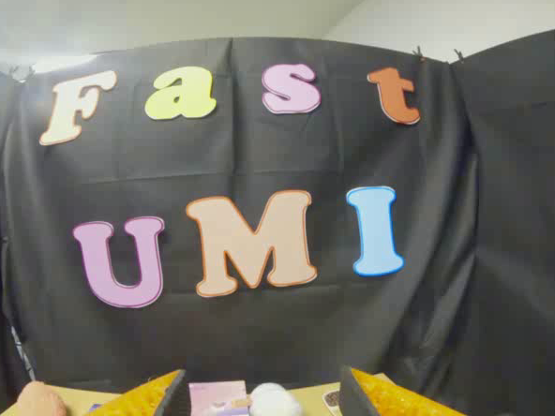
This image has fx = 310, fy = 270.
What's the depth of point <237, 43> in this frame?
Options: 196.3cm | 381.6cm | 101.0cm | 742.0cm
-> 101.0cm
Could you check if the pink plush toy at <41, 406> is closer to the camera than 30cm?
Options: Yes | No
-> No
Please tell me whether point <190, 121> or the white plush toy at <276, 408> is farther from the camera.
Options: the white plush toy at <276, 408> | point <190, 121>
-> point <190, 121>
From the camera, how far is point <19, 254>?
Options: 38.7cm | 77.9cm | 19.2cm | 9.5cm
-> 77.9cm
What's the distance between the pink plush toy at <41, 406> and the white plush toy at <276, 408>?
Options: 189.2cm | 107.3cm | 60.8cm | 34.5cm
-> 60.8cm
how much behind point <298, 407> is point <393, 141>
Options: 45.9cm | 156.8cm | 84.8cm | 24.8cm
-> 45.9cm
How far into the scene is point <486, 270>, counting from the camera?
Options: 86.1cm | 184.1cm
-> 86.1cm
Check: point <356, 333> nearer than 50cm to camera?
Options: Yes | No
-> No
